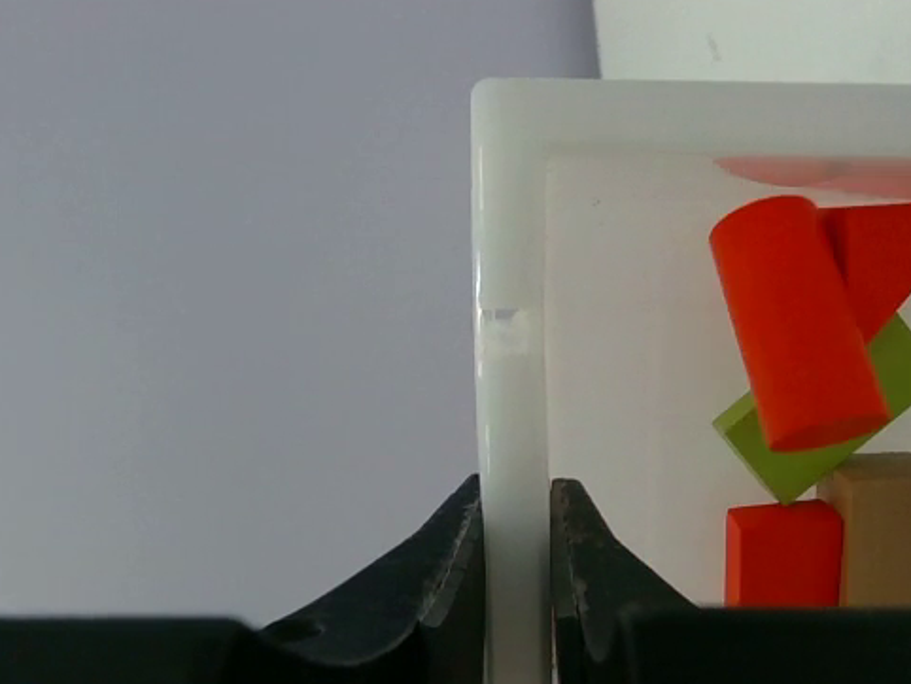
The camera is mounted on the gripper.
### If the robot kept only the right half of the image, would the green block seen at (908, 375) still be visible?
yes

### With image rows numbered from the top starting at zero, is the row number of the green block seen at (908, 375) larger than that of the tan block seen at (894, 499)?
no

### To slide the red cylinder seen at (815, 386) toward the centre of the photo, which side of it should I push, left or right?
right

